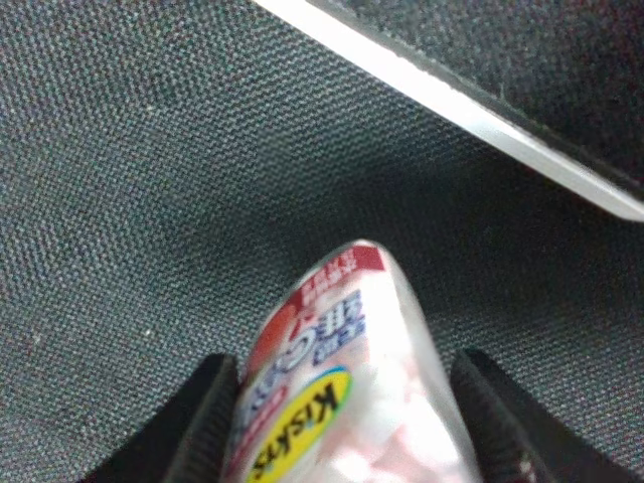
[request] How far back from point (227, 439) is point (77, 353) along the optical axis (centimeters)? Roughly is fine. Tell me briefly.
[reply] My estimate is 5 cm.
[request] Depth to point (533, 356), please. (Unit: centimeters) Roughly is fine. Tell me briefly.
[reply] I'd say 16 cm.
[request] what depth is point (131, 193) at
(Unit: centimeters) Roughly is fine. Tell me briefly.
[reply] It's roughly 15 cm from the lens.
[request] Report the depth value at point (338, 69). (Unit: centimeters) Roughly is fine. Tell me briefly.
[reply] 14 cm from the camera.
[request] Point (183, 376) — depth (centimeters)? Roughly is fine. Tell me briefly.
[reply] The camera is 16 cm from point (183, 376).
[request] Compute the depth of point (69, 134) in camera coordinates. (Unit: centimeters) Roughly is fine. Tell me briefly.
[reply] It's 15 cm away.
